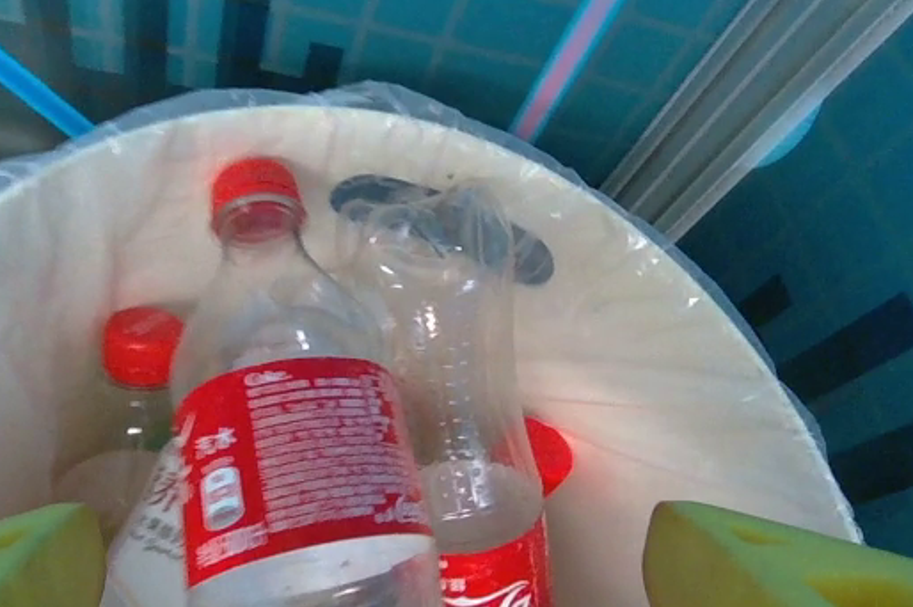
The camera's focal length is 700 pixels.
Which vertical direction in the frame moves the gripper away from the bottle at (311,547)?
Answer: up
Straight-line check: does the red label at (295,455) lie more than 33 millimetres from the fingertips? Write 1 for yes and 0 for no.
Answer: 1
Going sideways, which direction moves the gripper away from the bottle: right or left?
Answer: right
